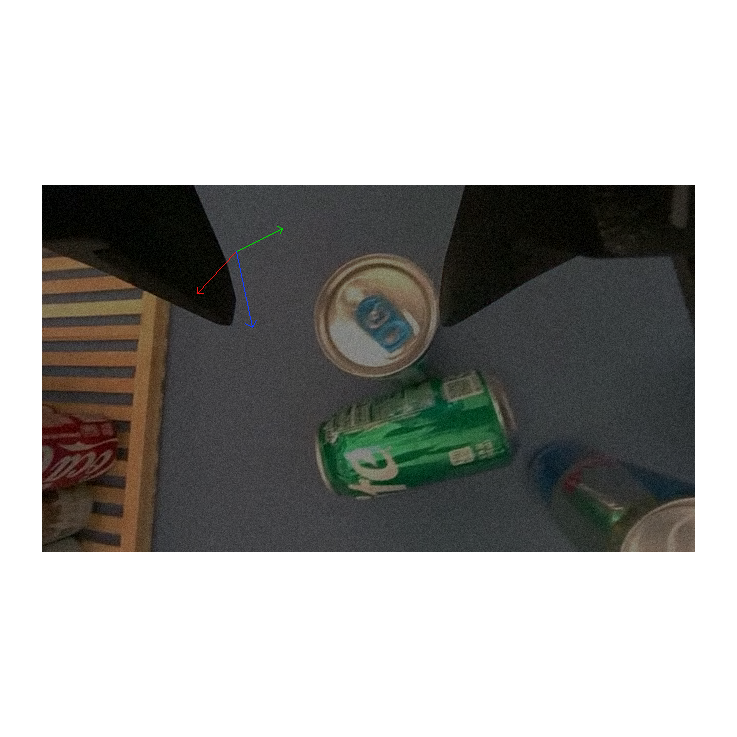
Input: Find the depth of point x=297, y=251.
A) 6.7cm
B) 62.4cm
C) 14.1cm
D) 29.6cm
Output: D)
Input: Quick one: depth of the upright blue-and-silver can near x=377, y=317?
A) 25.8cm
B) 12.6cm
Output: B)
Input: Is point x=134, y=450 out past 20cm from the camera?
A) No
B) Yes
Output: B)
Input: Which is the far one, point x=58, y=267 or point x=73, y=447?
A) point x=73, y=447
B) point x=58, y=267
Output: B)
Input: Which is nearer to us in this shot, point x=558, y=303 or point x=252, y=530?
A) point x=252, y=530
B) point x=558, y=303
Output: B)
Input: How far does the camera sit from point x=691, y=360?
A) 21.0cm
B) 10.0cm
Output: A)
